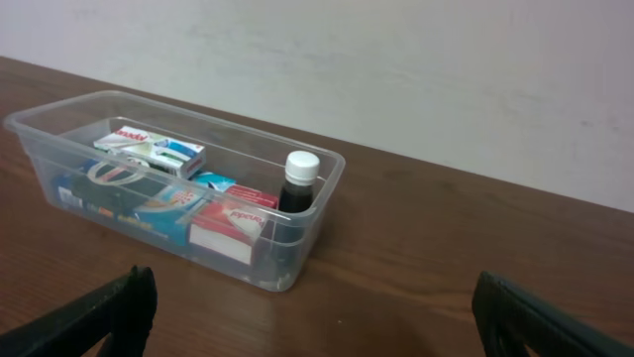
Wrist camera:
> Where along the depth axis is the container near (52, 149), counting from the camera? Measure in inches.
11.9 inches.
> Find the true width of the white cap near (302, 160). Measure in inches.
1.1 inches.
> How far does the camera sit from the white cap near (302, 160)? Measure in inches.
11.2 inches.
